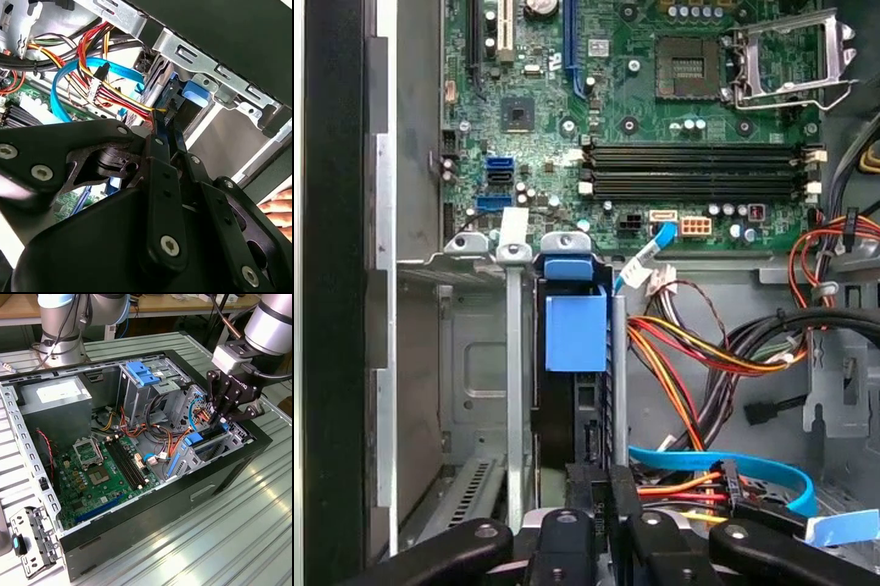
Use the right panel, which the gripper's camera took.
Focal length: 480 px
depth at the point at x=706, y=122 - 31.5 cm.
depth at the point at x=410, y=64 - 25.8 cm.
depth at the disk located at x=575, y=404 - 17.0 cm.
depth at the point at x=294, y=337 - 31.6 cm.
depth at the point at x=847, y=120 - 33.1 cm.
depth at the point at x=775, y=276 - 31.9 cm.
